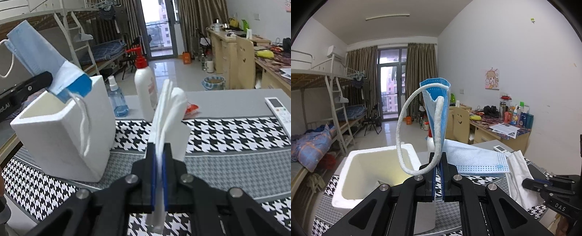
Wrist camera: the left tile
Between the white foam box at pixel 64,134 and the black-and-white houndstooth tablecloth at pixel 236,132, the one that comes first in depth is the white foam box.
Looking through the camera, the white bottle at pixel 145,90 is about 40 cm away.
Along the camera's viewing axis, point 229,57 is 150 cm out.
